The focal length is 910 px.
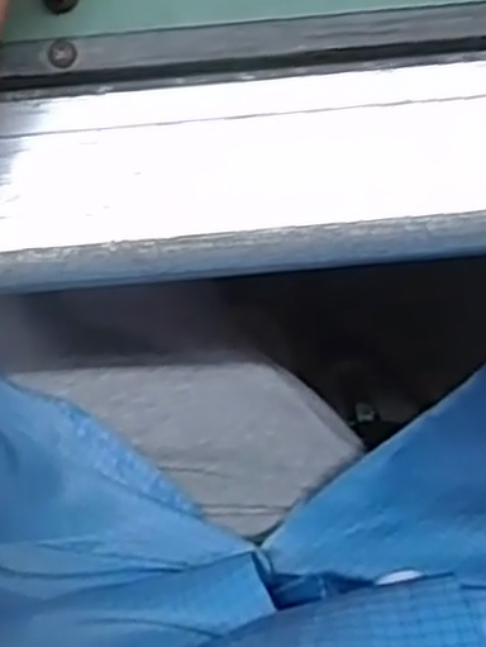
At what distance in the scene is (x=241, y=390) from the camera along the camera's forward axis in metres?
0.486

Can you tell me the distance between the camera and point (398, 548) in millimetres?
430

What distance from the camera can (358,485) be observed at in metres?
0.460

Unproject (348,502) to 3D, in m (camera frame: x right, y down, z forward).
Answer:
(0.048, 0.080, 0.452)

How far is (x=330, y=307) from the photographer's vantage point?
2.703 ft

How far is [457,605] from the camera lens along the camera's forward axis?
312mm

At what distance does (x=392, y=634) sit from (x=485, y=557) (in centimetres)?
13.4

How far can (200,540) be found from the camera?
43.6 centimetres

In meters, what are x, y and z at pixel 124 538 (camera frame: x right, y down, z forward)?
(-0.055, 0.096, 0.440)

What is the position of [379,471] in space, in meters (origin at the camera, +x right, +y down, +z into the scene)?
(0.065, 0.069, 0.465)

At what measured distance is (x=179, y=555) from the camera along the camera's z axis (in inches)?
17.08

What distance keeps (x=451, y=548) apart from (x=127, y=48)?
0.942ft

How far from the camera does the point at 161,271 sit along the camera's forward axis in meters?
0.231

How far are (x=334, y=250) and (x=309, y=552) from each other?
23.0 cm

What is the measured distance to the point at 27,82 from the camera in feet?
0.743
